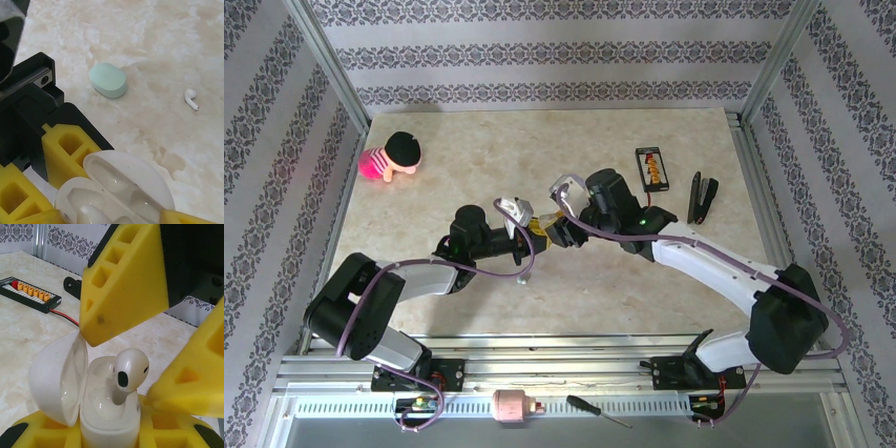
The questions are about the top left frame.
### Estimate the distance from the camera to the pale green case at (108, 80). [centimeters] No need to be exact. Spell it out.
Thirty-three centimetres.

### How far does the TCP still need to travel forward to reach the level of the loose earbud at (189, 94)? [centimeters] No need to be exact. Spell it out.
Twenty-four centimetres.

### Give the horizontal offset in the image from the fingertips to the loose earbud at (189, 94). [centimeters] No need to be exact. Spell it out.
Right: eleven centimetres.

